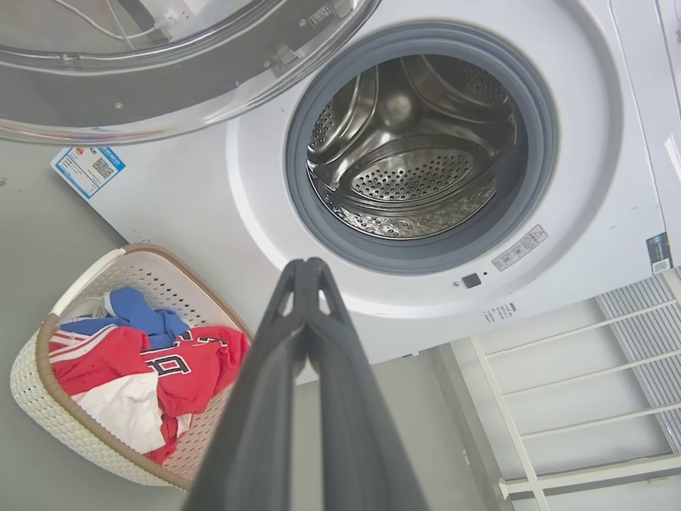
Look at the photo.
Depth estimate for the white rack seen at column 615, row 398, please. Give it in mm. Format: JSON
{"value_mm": 1669}
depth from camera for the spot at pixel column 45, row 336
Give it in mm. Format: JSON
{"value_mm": 308}
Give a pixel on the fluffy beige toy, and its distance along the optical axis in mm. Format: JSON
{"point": null, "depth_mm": null}
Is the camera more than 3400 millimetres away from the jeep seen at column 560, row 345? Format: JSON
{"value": null}
